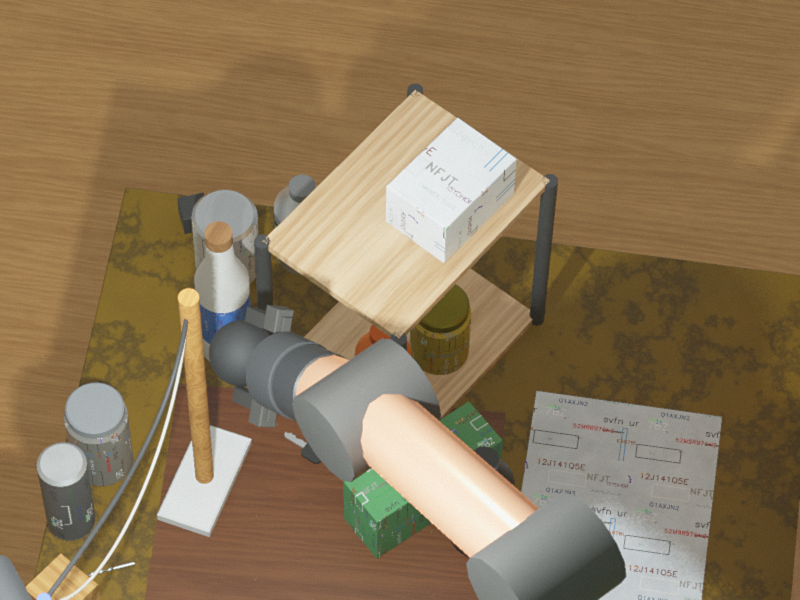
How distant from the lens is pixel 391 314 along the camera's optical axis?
3.141m

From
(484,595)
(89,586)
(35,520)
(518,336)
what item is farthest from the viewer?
(35,520)

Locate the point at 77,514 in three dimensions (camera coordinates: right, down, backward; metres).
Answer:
(-0.347, 0.231, -3.269)

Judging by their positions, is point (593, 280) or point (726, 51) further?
point (726, 51)

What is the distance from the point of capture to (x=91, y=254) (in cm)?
432.2

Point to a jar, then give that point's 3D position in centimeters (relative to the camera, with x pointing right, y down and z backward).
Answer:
(443, 334), at (4.8, 3.8, -334.6)

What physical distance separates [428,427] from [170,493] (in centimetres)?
64.6

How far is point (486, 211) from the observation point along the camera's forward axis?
10.449ft

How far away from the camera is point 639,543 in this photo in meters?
3.326

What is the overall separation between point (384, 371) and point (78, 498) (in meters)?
0.565

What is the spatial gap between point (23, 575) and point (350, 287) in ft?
3.522

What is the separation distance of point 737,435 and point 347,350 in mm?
449

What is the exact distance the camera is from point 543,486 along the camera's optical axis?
336.1 centimetres

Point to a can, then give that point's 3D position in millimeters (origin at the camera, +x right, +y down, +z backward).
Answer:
[66, 491], at (-354, 203, -3218)

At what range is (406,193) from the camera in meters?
3.139

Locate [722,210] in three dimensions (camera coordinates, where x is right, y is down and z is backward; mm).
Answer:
(465, -129, -4374)

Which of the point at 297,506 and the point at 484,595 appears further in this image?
the point at 297,506

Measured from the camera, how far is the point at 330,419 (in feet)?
9.120

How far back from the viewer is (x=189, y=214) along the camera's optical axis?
3507mm
